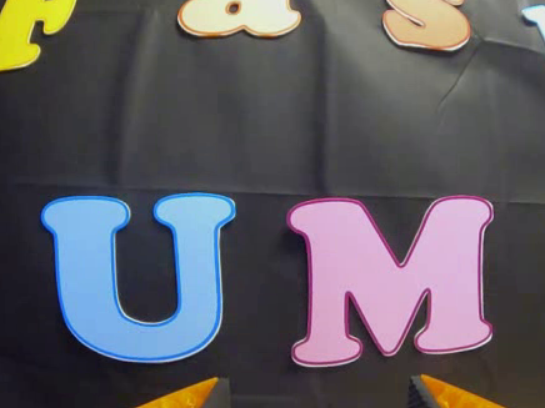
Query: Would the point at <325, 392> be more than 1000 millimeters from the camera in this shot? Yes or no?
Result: No.
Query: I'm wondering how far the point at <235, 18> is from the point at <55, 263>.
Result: Around 598 millimeters.
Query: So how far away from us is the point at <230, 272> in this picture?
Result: Around 632 millimeters.
